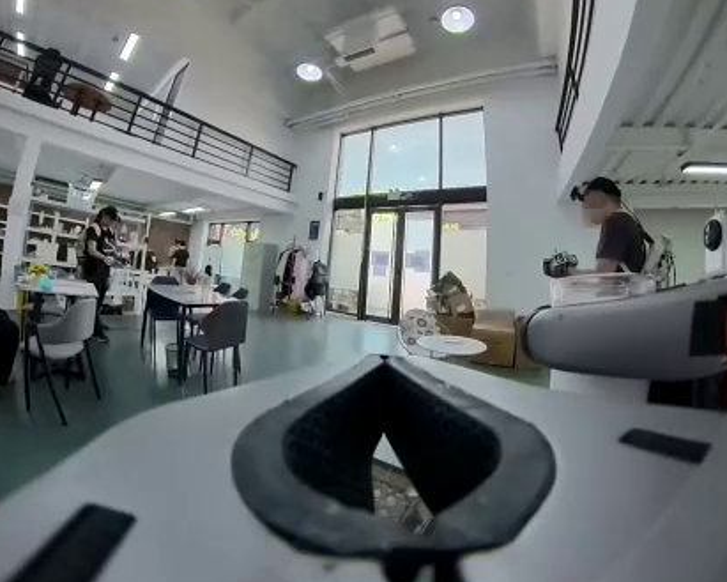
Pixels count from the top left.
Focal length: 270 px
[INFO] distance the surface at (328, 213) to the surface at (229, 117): 2.73 metres.
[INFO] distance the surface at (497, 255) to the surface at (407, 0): 4.31 metres.
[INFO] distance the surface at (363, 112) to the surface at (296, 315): 4.35 metres.
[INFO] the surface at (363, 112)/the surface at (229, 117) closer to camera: The surface at (229, 117).
